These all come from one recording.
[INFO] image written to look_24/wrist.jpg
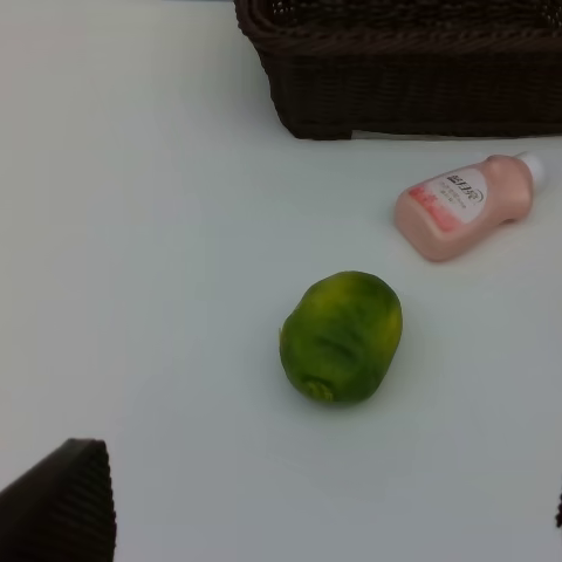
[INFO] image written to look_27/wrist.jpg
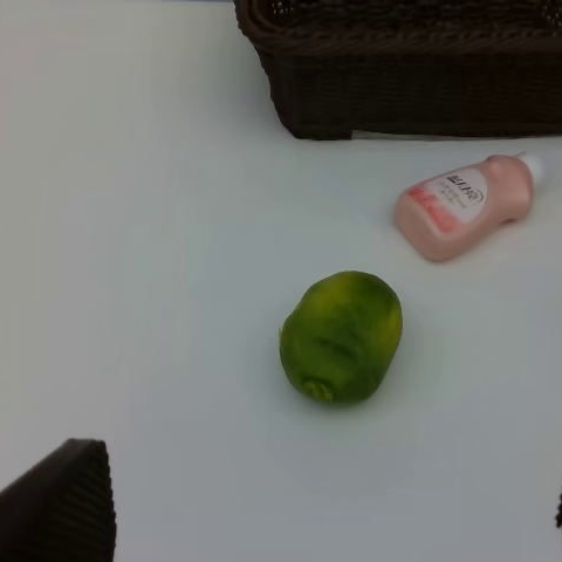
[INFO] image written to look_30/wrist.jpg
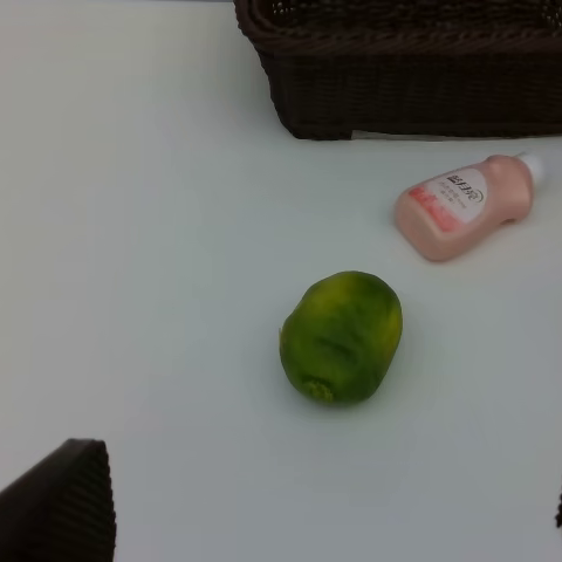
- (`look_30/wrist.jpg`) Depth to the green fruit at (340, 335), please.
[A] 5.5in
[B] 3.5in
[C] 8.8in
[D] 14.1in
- D
